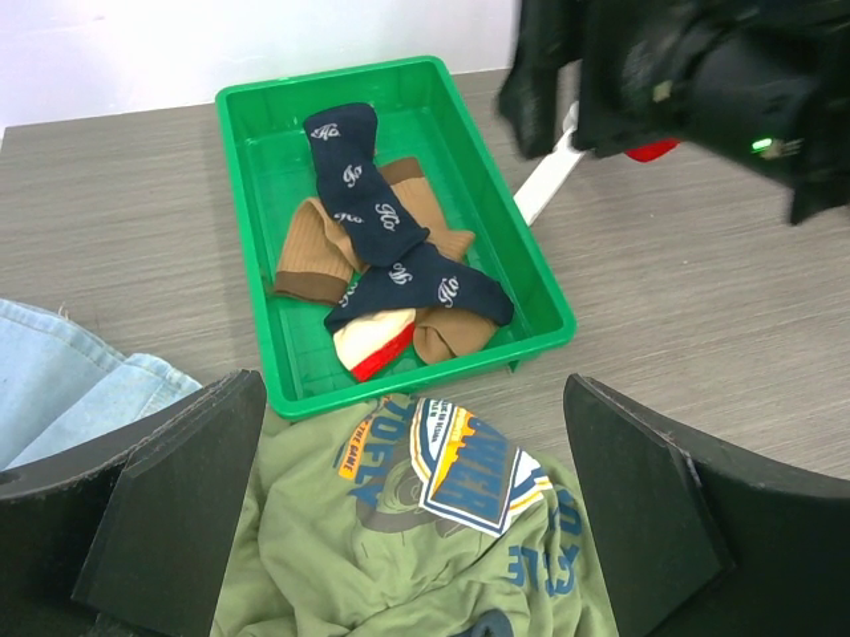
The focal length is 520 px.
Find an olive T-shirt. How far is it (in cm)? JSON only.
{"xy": [399, 558], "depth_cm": 35.1}
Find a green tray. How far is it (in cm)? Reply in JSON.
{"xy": [399, 69], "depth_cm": 57.0}
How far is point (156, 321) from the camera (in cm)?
46.9
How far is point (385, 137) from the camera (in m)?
0.59
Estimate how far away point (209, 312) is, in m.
0.48
